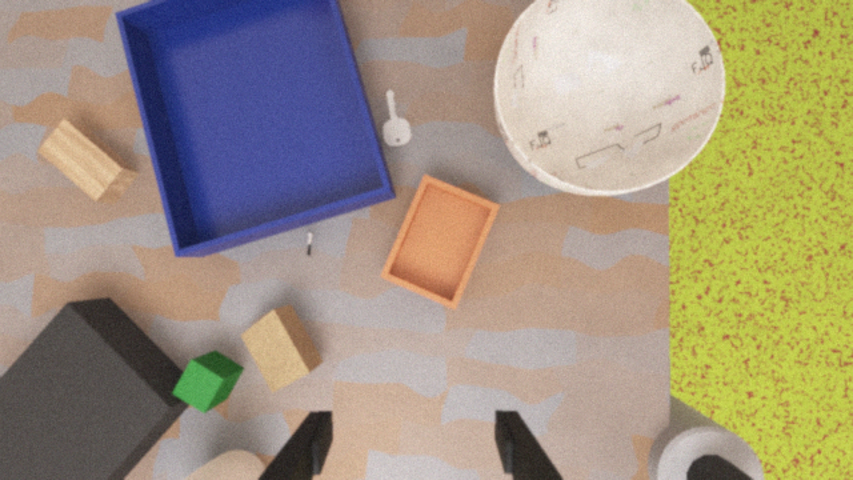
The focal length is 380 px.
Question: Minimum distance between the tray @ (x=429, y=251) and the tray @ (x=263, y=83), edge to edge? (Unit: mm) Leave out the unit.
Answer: 20

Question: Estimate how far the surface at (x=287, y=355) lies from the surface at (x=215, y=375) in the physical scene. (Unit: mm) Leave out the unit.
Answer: 67

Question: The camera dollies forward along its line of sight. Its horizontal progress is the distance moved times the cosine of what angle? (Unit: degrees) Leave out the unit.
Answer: 85

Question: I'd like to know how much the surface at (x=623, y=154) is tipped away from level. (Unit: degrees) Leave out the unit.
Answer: 52

